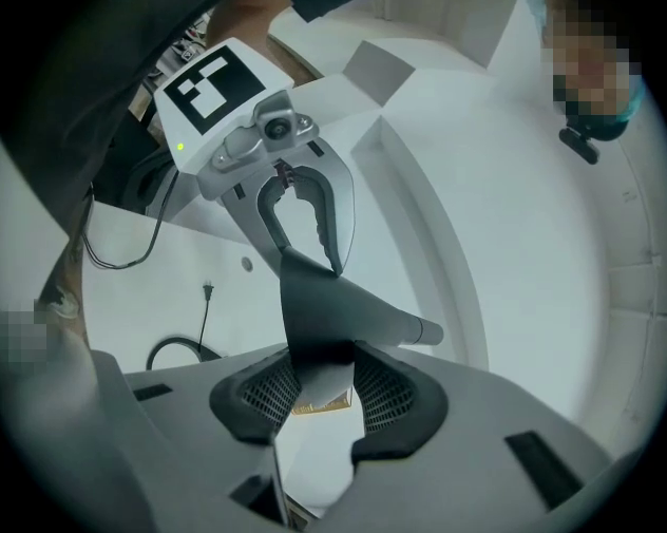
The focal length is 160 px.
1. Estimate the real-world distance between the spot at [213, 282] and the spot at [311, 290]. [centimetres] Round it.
41 centimetres
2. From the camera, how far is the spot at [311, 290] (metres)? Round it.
0.11 metres
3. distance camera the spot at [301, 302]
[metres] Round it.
0.10 metres
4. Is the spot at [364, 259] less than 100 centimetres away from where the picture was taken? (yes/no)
yes
